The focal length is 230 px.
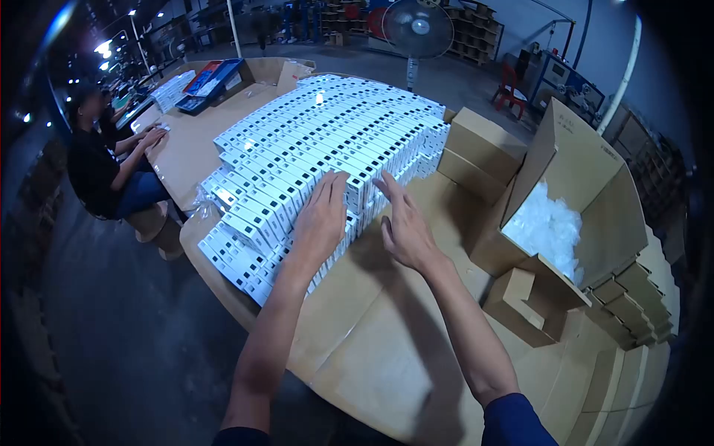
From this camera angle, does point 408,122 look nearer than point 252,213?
No

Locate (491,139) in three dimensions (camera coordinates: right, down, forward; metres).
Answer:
(0.357, -0.215, 0.480)

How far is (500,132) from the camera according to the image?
1.562 feet

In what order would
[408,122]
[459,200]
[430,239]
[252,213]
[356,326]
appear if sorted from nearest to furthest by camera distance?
[430,239] < [252,213] < [356,326] < [408,122] < [459,200]

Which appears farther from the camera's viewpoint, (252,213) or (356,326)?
(356,326)

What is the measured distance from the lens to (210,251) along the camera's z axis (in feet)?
1.45

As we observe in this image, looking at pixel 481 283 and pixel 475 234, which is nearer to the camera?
pixel 481 283

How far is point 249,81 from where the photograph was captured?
1.14 meters

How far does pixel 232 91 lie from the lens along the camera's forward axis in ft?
3.61

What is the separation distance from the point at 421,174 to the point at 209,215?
0.65 meters

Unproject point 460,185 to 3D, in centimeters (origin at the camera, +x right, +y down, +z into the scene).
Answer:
(33.7, -11.6, 64.7)

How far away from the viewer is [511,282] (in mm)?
376

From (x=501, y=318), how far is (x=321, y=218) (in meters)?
0.47

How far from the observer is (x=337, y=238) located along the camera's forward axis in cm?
36.3

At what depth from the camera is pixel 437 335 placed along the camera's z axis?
1.413ft

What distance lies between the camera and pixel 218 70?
42.50 inches

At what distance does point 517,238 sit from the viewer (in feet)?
1.45

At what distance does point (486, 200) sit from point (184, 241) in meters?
0.93

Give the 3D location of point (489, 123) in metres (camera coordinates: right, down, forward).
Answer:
(0.369, -0.268, 0.492)

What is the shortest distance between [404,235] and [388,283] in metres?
0.20

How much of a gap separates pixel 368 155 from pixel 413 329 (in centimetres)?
38.2

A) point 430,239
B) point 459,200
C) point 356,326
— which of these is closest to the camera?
point 430,239

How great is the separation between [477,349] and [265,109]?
763mm
